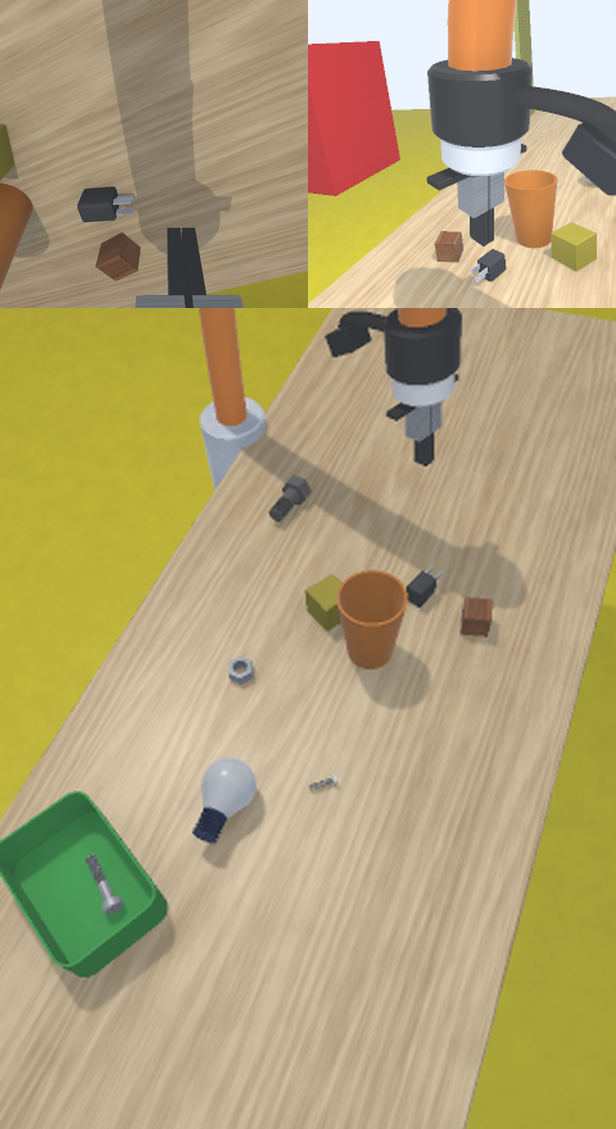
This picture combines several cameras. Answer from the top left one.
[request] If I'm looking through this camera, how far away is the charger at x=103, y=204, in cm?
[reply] From the lens, the charger at x=103, y=204 is about 23.6 centimetres away.
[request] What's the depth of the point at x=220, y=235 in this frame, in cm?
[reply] The distance from the camera to the point at x=220, y=235 is 28.6 centimetres.
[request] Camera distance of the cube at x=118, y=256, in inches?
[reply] Along the camera's viewing axis, the cube at x=118, y=256 is 10.5 inches out.
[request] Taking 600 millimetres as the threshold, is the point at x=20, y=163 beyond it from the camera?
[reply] No.
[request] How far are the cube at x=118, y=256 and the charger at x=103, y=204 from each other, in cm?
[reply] distance from the cube at x=118, y=256 to the charger at x=103, y=204 is roughly 6.4 centimetres
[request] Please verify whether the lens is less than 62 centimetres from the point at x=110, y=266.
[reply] Yes.
